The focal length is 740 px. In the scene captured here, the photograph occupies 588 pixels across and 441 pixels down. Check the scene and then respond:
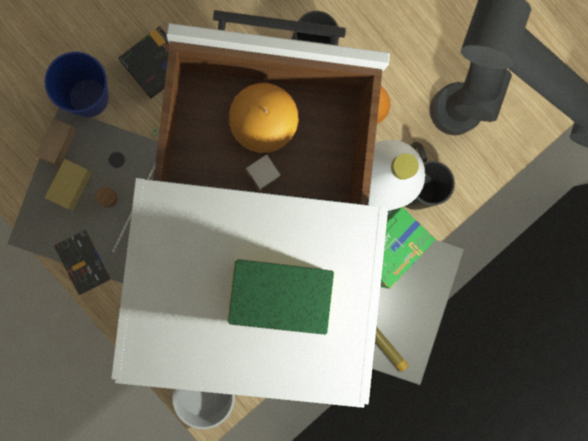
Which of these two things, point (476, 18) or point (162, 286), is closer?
point (162, 286)

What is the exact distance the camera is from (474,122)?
1161 mm

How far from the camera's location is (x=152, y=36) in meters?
1.123

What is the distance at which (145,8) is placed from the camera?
1.154m

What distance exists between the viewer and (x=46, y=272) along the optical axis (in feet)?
6.670

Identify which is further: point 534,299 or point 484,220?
point 484,220

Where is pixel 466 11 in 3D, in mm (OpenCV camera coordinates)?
(281, -341, 1206)

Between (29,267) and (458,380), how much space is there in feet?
3.929

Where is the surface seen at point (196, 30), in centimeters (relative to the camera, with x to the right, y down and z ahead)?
(-9.6, -18.6, 71.9)

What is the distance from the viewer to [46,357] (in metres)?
2.021

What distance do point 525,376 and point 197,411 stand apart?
1.977ft

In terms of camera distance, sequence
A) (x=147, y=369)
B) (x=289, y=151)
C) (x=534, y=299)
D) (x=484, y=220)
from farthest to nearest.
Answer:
(x=484, y=220)
(x=534, y=299)
(x=289, y=151)
(x=147, y=369)

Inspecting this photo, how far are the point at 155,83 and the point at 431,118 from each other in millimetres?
439

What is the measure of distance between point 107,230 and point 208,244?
0.474 meters

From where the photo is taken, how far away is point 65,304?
2034 millimetres

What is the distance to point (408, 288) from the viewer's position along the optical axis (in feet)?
3.840

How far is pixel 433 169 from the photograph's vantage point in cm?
113.7
